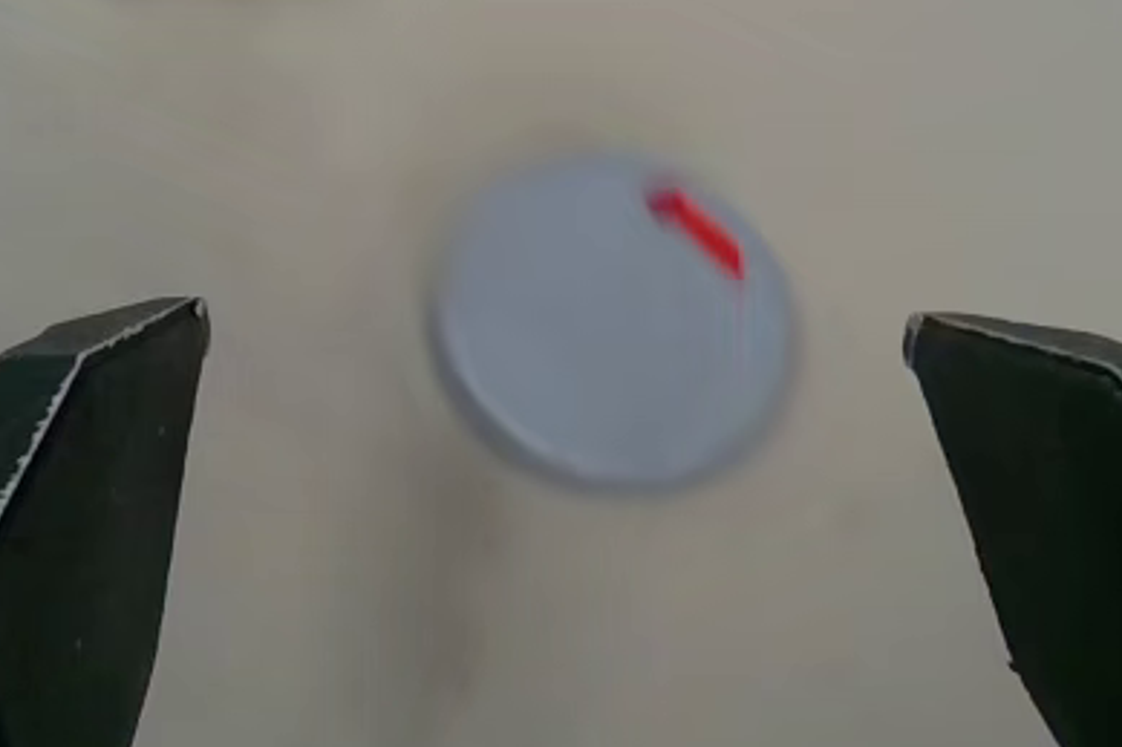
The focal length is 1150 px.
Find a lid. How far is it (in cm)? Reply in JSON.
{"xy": [612, 321], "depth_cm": 17.7}
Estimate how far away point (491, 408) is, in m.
0.17
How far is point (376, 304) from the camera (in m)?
0.17
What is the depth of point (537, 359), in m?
0.17
